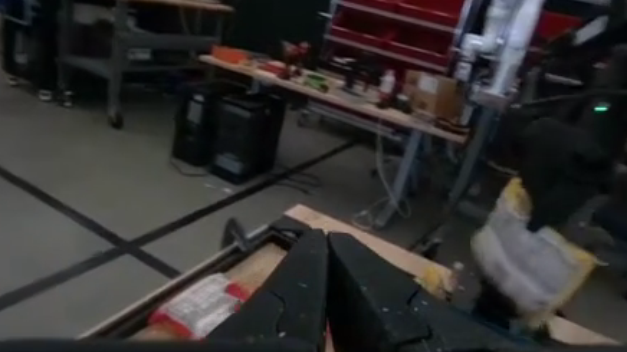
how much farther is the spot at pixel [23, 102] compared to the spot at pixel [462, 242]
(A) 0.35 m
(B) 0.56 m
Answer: (B)
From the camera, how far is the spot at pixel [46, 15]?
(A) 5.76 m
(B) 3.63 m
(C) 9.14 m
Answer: (B)
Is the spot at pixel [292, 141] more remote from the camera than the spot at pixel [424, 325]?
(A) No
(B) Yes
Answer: (B)
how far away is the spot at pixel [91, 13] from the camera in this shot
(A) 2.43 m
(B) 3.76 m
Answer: (B)
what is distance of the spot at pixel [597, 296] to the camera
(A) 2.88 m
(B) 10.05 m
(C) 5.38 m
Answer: (A)
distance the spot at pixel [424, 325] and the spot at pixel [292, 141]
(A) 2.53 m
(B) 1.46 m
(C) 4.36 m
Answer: (C)
